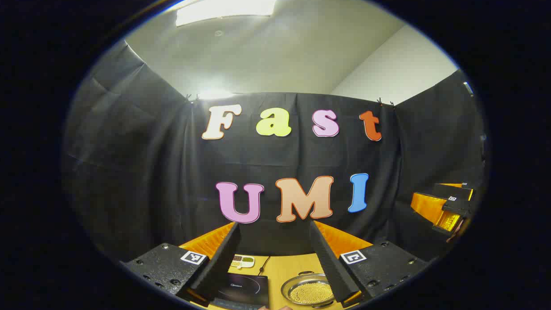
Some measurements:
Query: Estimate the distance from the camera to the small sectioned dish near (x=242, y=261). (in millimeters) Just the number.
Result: 601
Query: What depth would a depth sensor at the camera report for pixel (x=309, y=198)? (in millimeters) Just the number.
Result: 747
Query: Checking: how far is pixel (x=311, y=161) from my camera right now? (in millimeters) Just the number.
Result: 806
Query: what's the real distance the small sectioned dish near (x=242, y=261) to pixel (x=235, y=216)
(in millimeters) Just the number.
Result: 334
